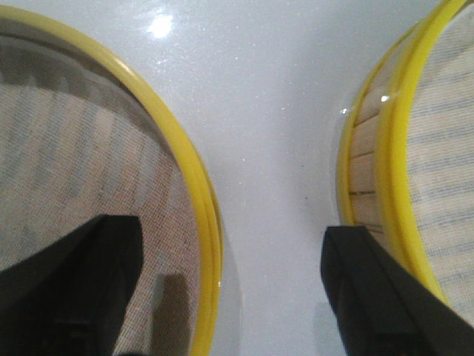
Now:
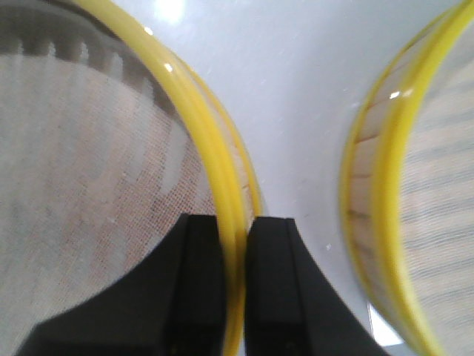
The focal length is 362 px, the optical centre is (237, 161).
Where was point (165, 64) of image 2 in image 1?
moved
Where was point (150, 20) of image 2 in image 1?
out of view
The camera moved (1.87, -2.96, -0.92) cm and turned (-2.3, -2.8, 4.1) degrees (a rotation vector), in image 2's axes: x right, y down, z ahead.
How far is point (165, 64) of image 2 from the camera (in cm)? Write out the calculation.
Match in image 1: it moved, so can't triangulate
Depth ≈ 10.8 cm
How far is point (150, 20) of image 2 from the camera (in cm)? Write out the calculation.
Match in image 1: out of view, so can't triangulate
Depth ≈ 22.4 cm
